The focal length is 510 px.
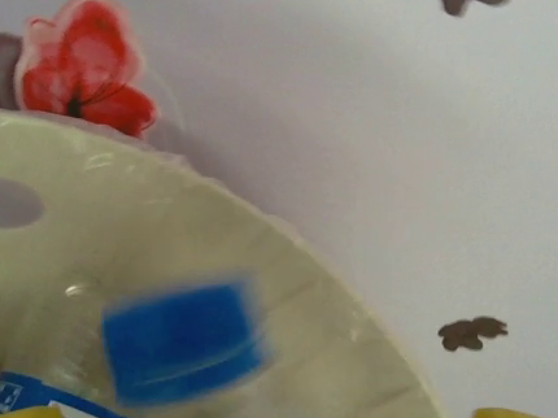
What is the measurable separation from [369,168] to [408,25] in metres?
0.069

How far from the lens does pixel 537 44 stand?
0.202m

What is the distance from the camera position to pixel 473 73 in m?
0.214

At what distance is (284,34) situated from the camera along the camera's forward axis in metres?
0.216

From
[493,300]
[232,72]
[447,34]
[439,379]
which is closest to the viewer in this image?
[447,34]

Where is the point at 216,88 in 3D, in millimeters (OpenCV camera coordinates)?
(-29, -55, 237)

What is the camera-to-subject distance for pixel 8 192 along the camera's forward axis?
6.81 inches

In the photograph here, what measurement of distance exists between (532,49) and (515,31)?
1.0 cm

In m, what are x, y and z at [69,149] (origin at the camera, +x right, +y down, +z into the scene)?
(-0.069, -0.019, 0.166)

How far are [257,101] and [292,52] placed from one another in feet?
0.095

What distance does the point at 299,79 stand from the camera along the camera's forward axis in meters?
0.228

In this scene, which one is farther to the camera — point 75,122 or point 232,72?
point 75,122

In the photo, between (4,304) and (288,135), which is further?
(288,135)

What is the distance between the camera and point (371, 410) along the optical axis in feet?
0.565

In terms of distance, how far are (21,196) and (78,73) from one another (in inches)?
3.58

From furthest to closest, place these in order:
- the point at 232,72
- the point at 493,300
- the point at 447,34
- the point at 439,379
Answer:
the point at 439,379 → the point at 493,300 → the point at 232,72 → the point at 447,34

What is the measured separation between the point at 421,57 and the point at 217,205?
0.345 ft

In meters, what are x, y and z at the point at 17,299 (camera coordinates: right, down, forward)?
(-0.113, 0.039, 0.213)

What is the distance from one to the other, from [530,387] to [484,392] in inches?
1.16

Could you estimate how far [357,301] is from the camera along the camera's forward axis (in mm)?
174

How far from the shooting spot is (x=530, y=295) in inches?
11.29

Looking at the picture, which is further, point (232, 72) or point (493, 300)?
point (493, 300)

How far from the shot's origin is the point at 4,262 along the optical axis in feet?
0.646
